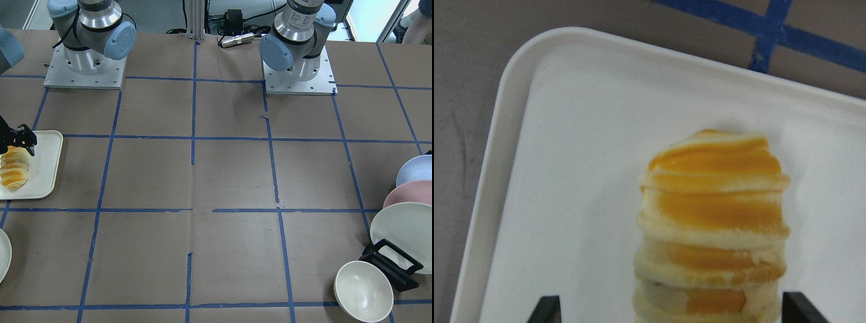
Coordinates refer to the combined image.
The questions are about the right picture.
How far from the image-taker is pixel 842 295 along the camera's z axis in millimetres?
193

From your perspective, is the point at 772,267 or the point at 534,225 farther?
the point at 534,225

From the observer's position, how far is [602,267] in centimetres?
18.9

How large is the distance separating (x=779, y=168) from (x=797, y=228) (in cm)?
4.6

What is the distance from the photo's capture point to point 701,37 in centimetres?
18.2

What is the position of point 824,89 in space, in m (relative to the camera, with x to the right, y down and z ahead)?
(0.085, -0.035, 0.186)

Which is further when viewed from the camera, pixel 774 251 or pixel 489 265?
pixel 489 265

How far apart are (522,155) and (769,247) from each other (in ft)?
0.396

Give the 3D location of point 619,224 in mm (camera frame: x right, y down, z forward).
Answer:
(-15, 32, 187)

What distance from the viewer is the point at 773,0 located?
181 millimetres

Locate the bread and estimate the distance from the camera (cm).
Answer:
(713, 250), 14.8 cm

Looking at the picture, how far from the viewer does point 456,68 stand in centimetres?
18.0

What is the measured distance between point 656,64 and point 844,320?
161 millimetres

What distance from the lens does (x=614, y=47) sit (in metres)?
0.176

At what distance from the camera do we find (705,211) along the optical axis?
0.149 metres

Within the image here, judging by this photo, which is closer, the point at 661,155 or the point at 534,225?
the point at 661,155

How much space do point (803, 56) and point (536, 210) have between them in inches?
5.90

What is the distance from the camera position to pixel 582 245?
7.38 inches
